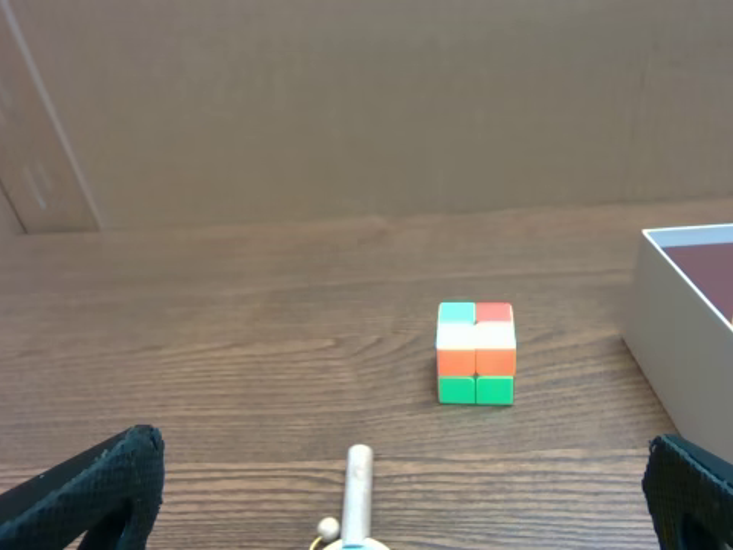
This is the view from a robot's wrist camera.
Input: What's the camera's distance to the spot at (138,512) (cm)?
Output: About 9.0 centimeters.
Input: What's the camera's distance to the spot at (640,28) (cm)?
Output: About 47.7 centimeters.
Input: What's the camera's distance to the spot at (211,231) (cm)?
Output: About 62.8 centimeters.
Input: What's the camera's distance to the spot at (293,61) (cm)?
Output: About 52.9 centimeters.
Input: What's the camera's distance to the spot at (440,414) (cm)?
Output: About 32.0 centimeters.
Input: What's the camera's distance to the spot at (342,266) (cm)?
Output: About 51.2 centimeters.
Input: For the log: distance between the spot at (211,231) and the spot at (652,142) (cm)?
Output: About 53.1 centimeters.
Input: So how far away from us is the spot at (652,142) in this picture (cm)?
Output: About 53.3 centimeters.
